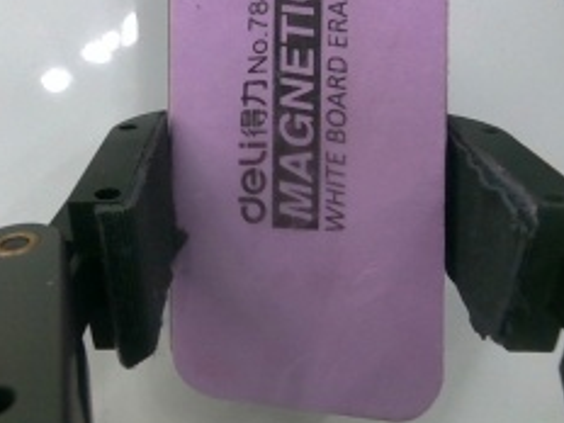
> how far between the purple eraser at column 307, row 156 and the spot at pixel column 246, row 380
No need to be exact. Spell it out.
five centimetres
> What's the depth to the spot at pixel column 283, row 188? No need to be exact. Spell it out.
ten centimetres
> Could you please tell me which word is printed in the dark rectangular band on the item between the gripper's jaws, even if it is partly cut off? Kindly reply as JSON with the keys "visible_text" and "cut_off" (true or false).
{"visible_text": "MAGNETI", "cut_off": true}
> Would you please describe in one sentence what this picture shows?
A close-up view shows a purple deli magnetic whiteboard eraser between two dark gripper jaws, above a shiny white surface with a few bright reflections.
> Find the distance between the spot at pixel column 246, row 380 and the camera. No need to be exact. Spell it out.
eleven centimetres
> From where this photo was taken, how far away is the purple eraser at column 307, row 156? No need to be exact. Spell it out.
ten centimetres
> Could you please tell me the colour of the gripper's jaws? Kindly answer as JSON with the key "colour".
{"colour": "black"}
